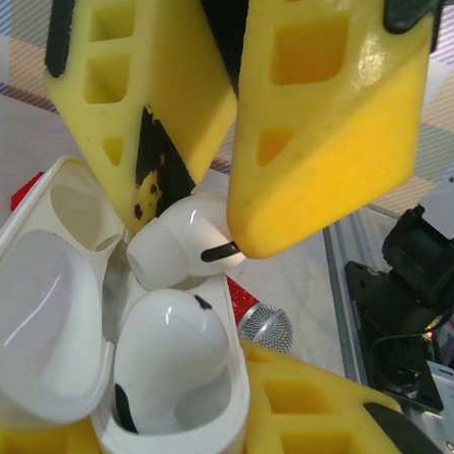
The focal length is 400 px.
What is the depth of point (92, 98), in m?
0.076
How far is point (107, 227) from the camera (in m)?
0.079
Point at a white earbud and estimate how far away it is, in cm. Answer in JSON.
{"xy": [172, 347], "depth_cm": 4.8}
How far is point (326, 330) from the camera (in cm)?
43.4
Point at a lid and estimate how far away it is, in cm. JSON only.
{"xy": [1, 372], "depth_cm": 3.9}
